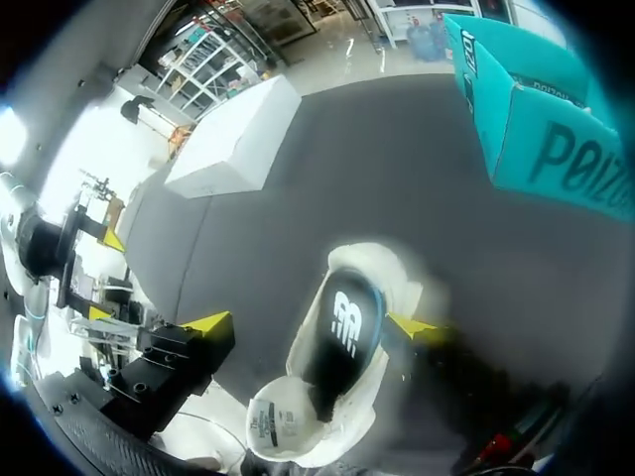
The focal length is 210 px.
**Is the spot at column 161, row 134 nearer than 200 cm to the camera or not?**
No

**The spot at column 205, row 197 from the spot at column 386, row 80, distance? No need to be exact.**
55 cm

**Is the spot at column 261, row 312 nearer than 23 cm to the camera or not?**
No

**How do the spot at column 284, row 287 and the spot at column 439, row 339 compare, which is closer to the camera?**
The spot at column 439, row 339

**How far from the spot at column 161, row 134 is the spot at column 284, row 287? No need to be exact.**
492 cm

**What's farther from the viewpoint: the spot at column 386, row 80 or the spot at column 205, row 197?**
The spot at column 205, row 197

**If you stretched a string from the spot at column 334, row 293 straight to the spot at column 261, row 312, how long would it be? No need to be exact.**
19 cm

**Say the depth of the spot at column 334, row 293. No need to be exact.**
15 cm

